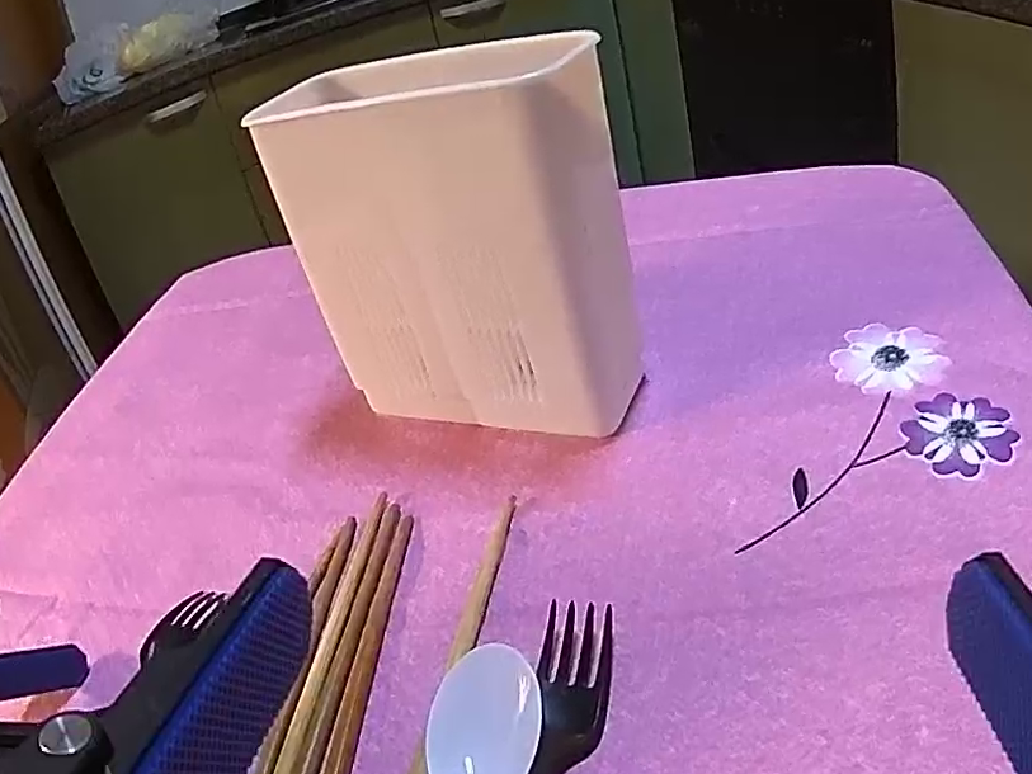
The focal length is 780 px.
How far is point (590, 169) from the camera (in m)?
0.278
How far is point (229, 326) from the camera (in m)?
0.485
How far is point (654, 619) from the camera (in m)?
0.253
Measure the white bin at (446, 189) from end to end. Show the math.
Real size: about 16.4 cm
Edges: (417, 54), (470, 421)
Size in pixels = sqrt((470 - 417)^2 + (421 - 54)^2) = 371 px
